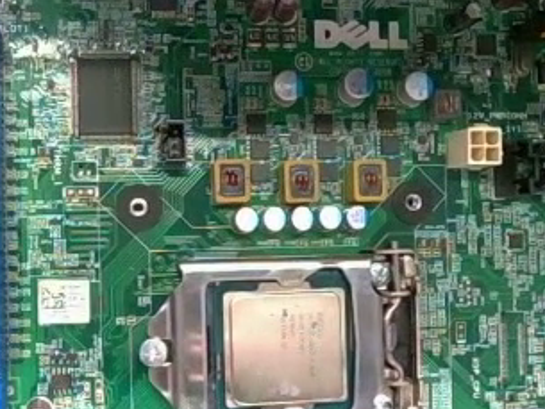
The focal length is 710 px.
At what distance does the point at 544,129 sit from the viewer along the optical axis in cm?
20.7

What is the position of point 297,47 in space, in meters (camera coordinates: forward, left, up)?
(0.195, -0.007, 0.043)

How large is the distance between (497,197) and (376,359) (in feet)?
0.188

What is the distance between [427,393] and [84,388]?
93 millimetres

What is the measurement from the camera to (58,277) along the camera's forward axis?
180 mm

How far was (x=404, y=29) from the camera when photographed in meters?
0.201

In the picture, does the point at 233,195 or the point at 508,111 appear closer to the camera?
the point at 233,195

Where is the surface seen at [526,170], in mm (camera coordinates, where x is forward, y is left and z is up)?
(199, -70, 9)

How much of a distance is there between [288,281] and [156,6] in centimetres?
8.1

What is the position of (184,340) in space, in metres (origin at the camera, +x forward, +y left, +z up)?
(0.182, 0.023, -0.035)

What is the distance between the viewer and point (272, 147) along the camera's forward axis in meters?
0.192

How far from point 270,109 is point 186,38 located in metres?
0.029

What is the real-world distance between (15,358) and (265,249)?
71 millimetres

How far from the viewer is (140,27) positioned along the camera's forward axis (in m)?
0.187

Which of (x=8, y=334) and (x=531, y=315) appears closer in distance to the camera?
(x=8, y=334)

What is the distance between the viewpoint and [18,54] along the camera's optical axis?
18.0 centimetres

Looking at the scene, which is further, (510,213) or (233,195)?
(510,213)

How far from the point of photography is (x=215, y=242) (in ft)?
0.616

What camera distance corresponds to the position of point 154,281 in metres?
0.184

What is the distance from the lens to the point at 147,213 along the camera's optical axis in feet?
0.606

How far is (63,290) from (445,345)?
0.105m
